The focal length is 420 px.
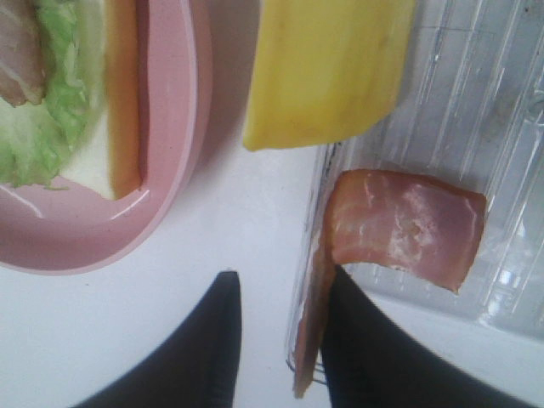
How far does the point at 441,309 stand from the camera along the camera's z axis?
0.186 meters

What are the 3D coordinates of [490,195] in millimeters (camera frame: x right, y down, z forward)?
(83, 2, 163)

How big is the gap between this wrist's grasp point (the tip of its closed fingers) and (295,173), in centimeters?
7.4

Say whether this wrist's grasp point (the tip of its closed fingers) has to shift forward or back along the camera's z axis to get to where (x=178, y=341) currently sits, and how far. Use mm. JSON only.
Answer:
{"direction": "back", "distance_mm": 38}

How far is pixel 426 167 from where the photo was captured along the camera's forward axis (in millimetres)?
166

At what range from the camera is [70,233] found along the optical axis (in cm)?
21.8

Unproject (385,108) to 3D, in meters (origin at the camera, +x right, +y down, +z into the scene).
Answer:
(0.037, -0.026, 0.139)

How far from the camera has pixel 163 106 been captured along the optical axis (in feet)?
0.595

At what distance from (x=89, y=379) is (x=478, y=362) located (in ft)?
0.760

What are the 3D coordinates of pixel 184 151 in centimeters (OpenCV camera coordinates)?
(-3.2, -1.3, 15.4)

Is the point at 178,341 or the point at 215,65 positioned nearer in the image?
the point at 178,341

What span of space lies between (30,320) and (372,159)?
0.790 feet

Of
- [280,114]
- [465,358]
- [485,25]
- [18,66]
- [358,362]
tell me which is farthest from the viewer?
[465,358]

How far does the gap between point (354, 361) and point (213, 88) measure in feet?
0.433

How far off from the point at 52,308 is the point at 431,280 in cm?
22.2

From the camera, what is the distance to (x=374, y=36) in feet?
0.365

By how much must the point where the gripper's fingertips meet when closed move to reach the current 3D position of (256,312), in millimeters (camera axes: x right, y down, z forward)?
(-8, 32, 97)

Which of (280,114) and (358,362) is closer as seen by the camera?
(358,362)

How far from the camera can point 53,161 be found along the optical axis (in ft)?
0.601

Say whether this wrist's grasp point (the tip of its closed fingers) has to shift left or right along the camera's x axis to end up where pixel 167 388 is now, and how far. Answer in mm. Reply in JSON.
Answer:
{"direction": "left", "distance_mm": 16}

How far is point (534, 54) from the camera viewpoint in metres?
0.143

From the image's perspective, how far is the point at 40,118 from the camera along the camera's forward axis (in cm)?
17.7

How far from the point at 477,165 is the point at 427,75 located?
0.127 ft

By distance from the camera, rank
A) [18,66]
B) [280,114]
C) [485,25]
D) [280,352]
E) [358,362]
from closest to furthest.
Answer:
[358,362]
[280,114]
[485,25]
[18,66]
[280,352]

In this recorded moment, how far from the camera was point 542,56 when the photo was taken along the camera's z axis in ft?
0.467

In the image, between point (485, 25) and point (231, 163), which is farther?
point (231, 163)

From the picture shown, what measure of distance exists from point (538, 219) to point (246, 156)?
117mm
